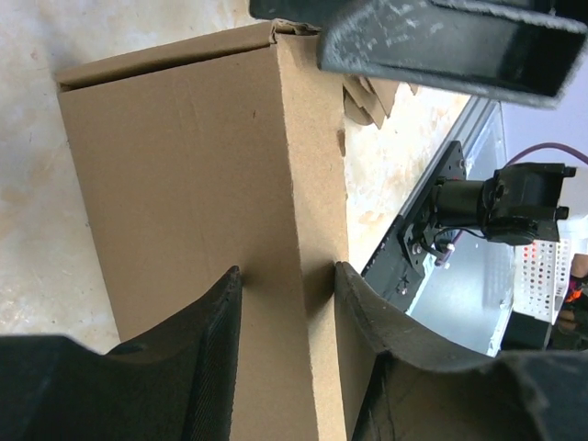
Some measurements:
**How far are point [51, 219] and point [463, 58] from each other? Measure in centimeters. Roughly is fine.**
The actual distance between point [51, 219] and point [463, 58] is close to 19 centimeters.

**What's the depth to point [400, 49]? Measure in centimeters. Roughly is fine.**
The range from the camera to point [400, 49] is 12 centimeters.

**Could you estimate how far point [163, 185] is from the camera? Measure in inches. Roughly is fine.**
The estimated depth of point [163, 185] from the camera is 6 inches.

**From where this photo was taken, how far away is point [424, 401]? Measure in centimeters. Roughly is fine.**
Along the camera's viewing axis, point [424, 401] is 5 centimeters out.

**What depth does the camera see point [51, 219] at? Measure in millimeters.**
From the lens, point [51, 219] is about 191 millimeters away.

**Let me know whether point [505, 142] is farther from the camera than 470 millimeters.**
yes

